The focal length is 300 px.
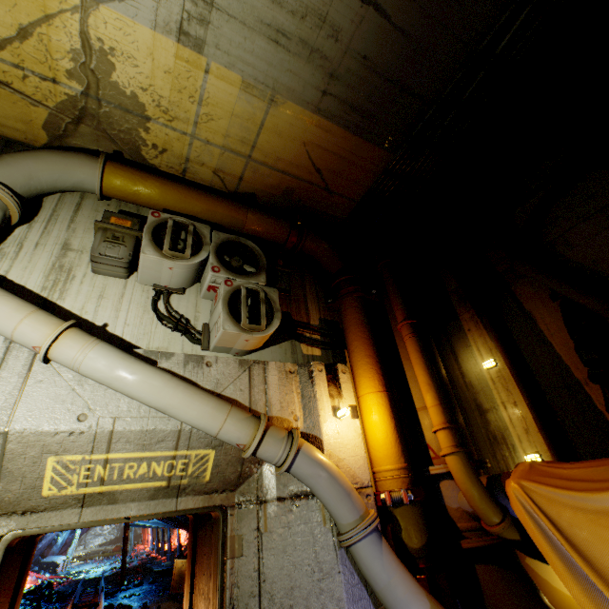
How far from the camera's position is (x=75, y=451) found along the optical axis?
2797 mm

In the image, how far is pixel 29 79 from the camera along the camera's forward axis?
3756 millimetres

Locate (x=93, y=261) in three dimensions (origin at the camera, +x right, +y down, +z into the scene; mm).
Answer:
(-2569, -528, 3711)

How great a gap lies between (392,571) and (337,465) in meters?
1.06

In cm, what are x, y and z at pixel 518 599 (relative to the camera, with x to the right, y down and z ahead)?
(220, 304, 313)

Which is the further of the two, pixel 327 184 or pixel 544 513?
pixel 327 184

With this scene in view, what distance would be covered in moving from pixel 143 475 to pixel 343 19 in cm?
556

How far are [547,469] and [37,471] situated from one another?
4.83 metres

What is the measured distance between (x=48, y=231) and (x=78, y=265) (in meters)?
0.60

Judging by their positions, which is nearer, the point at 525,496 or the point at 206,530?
the point at 525,496

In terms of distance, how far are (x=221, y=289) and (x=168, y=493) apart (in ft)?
7.74

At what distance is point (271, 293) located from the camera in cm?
430

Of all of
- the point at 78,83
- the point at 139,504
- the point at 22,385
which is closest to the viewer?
the point at 22,385

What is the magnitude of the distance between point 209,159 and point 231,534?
5128 millimetres

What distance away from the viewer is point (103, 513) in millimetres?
2955

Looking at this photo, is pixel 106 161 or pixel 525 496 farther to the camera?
pixel 106 161

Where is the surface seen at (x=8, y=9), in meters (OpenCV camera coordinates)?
(-3.15, -3.14, 3.24)

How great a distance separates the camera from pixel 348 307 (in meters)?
5.02

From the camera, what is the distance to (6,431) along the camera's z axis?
2553 millimetres

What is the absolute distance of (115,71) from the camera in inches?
149

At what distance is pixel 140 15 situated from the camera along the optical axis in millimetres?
3395

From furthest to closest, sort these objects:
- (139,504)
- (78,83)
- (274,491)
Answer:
(78,83), (274,491), (139,504)

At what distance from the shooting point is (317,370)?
13.8ft
